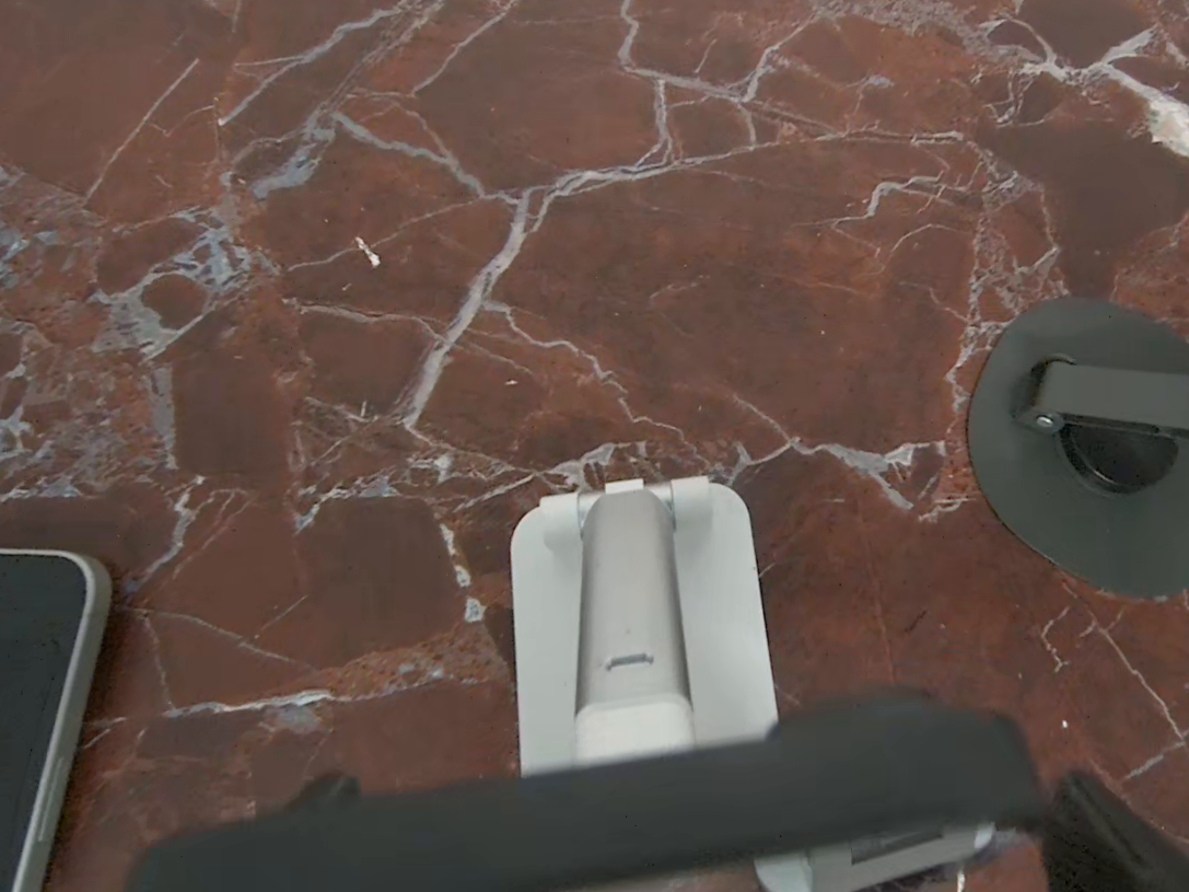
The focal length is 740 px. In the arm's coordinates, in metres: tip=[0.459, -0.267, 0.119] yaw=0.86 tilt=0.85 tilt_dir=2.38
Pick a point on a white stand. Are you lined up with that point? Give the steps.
White stand: pixel (640, 632)
Going straight down, the gripper lands at: (706, 813)
Offset right in the picture ~ -0.011 m
Offset up in the picture ~ 0.025 m
Picture right, in the arm's axes = (cos(yaw), sin(yaw)) = (cos(0.86), sin(0.86)) = (0.652, 0.758)
Picture up, in the arm's axes = (-sin(yaw), cos(yaw)) = (-0.758, 0.652)
Move = offset right * picture right + offset up * picture up = -0.011 * (0.652, 0.758) + 0.025 * (-0.758, 0.652) = (-0.026, 0.008) m
Target = tip + move = (0.459, -0.267) + (-0.026, 0.008) = (0.433, -0.259) m
Distance to move = sqrt((-0.026)**2 + 0.008**2) = 0.027 m
Lined up (within 0.02 m)? 0.027 >= 0.02, so no
